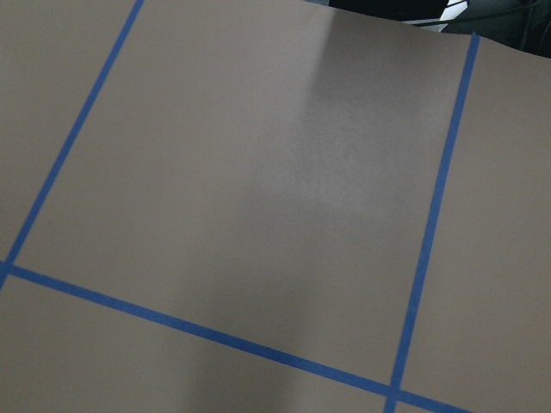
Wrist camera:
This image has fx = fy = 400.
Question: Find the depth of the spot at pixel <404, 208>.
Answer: About 411 mm from the camera.

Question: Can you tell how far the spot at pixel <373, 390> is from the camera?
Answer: I'd estimate 365 mm.

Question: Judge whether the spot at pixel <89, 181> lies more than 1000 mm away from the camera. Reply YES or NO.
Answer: NO

